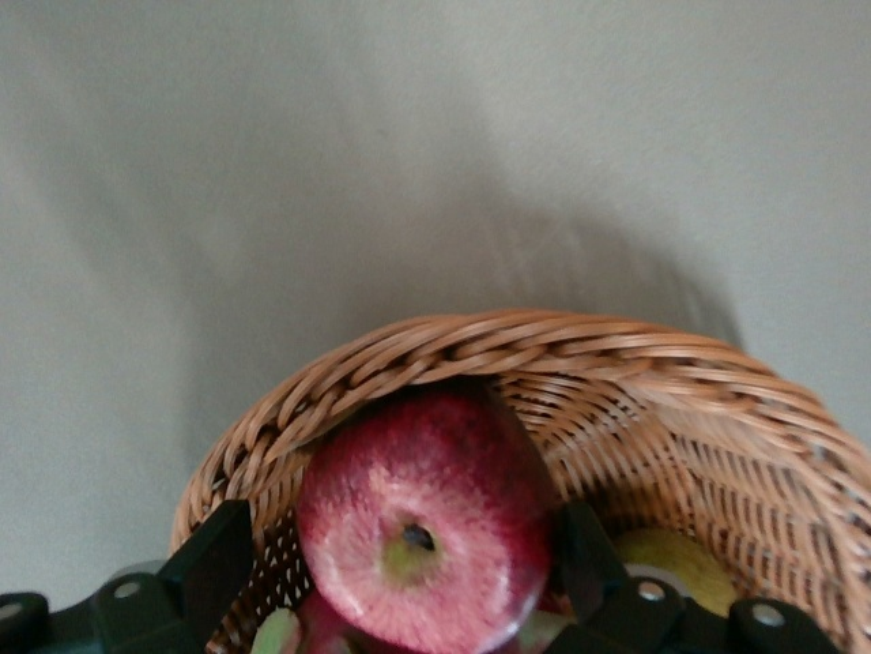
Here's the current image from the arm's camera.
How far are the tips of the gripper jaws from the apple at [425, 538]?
0.030 metres
